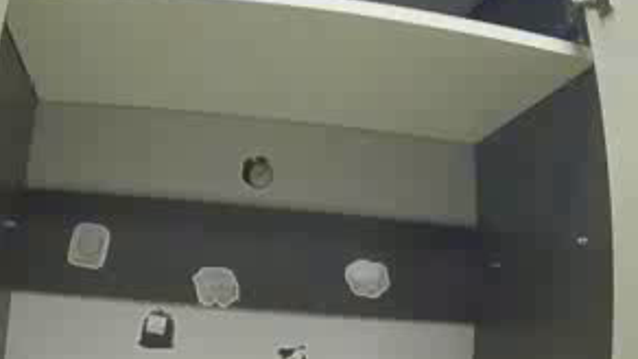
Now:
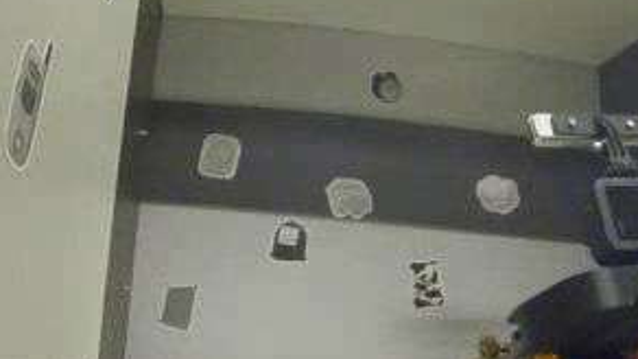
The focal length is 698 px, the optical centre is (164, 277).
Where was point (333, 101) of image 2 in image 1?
[203, 188]
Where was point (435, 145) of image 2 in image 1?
[305, 230]
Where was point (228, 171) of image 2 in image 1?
[97, 260]
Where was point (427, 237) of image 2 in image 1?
[295, 323]
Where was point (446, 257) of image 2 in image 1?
[315, 342]
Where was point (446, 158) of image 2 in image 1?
[316, 243]
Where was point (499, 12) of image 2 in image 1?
[368, 95]
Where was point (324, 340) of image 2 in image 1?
out of view
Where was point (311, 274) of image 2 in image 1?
out of view
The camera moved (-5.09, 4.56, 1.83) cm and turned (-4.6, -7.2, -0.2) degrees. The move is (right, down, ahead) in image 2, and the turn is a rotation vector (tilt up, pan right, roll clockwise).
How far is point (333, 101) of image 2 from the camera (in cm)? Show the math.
In image 1: (203, 188)
Lens distortion: too large to triangulate
Depth by eye ≈ 75.9 cm
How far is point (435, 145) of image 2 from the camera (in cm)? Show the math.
In image 1: (305, 230)
Lens distortion: too large to triangulate
Depth by eye ≈ 74.6 cm
